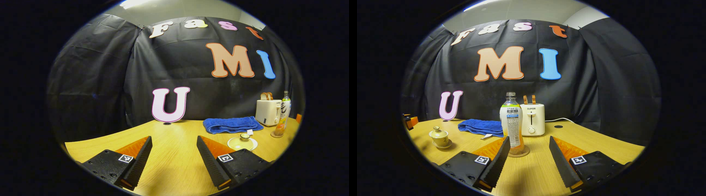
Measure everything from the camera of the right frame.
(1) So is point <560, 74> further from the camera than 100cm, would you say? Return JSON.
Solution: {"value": false}
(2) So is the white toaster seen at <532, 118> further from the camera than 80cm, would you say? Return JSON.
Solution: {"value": false}
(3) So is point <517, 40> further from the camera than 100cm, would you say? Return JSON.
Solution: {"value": false}
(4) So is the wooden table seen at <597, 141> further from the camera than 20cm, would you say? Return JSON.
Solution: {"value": true}
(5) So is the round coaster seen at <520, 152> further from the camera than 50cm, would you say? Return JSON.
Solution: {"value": false}
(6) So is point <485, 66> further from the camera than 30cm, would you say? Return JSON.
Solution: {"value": true}
